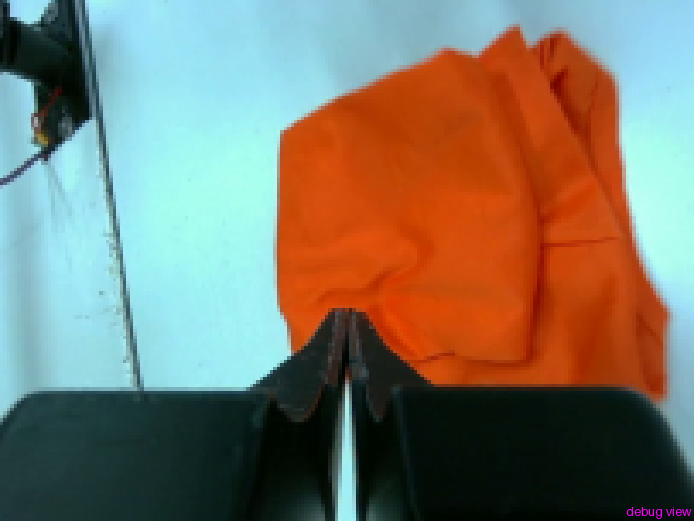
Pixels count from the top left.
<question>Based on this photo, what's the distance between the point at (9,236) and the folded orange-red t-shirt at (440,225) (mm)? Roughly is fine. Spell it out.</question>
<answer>six hundred thirty-one millimetres</answer>
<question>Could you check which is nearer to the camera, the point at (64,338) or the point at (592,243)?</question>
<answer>the point at (592,243)</answer>
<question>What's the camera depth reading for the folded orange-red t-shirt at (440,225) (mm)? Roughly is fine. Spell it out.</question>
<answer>two hundred sixty millimetres</answer>
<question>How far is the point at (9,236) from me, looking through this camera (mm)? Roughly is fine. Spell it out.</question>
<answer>six hundred eight millimetres</answer>
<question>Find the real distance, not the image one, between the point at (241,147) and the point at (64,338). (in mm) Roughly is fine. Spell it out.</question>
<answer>three hundred thirty millimetres</answer>
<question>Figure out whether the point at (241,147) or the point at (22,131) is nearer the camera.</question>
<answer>the point at (241,147)</answer>
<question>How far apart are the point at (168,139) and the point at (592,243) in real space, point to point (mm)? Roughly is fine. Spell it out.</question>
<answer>three hundred ninety-five millimetres</answer>
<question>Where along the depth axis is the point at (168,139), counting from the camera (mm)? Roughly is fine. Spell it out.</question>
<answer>four hundred forty-six millimetres</answer>
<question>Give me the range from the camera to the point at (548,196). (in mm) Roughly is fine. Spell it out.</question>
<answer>two hundred forty-seven millimetres</answer>
